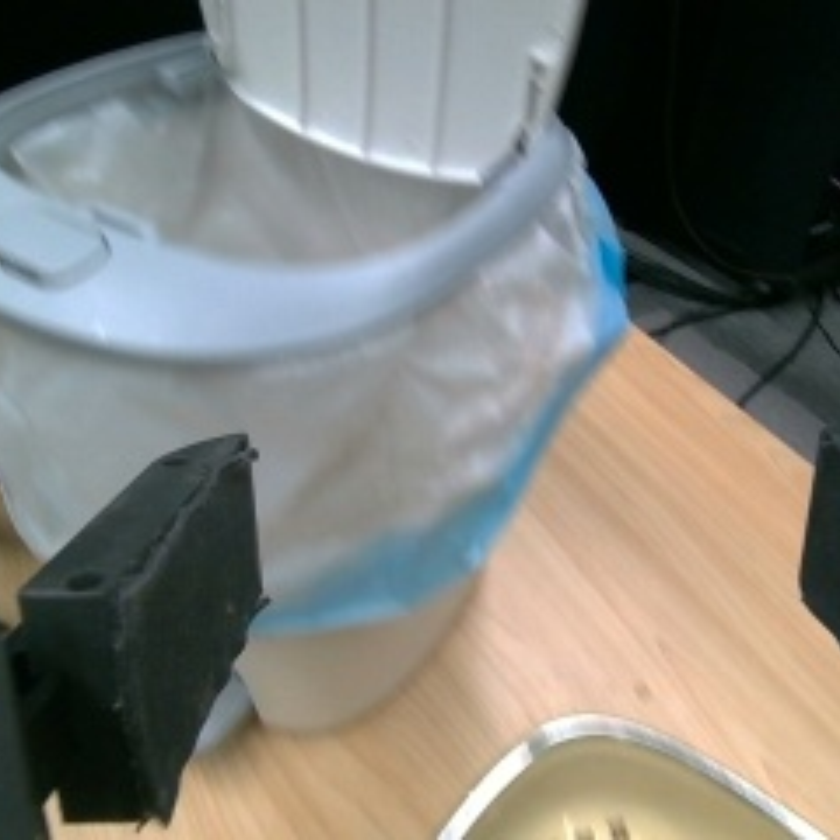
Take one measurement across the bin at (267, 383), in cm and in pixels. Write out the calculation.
True size ≈ 22.4 cm
Opposite edges: (3, 488), (602, 207)
Size in the image = sqrt((602 - 3)^2 + (488 - 207)^2) = 662 px
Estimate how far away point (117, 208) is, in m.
0.306
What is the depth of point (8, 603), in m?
0.400
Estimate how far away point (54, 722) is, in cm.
6.3
